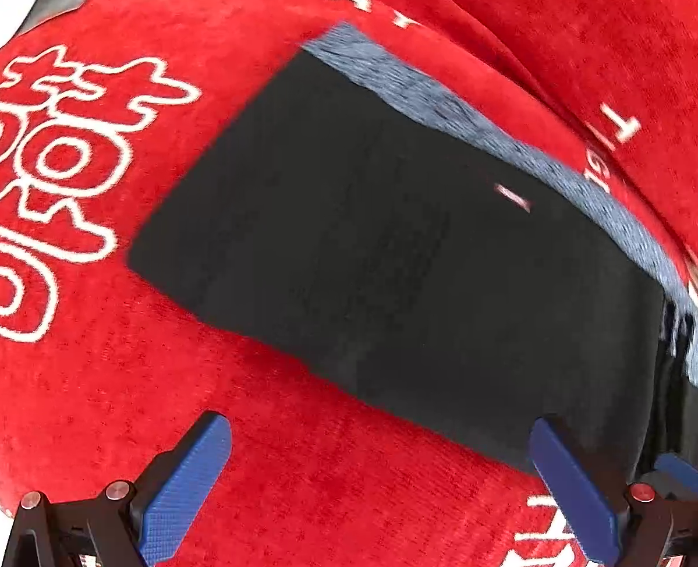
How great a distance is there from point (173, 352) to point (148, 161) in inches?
4.05

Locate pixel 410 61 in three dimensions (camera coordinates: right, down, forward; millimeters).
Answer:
(42, -169, 232)

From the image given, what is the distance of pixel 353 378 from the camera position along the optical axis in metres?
0.166

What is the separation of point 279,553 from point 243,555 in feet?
0.068

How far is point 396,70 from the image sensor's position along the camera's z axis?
0.207 metres

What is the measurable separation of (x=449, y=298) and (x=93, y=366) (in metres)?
0.193

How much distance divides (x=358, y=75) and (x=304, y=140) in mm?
63

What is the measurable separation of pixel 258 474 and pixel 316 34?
0.891 feet

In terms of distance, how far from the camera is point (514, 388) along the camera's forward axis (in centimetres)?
18.4

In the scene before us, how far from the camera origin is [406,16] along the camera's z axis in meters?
0.254

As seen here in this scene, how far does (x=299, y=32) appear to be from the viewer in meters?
0.199

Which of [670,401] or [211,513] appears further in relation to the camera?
[670,401]

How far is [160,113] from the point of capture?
0.170 m

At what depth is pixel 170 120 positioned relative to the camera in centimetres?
17.2

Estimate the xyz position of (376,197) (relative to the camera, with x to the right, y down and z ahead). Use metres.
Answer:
(0.015, -0.046, 0.188)

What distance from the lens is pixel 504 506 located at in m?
0.185

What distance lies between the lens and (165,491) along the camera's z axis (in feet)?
0.219

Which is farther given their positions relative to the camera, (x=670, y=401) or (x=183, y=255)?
(x=670, y=401)

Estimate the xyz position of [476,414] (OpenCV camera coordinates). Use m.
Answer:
(0.068, 0.071, 0.176)

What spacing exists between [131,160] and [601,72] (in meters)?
0.349
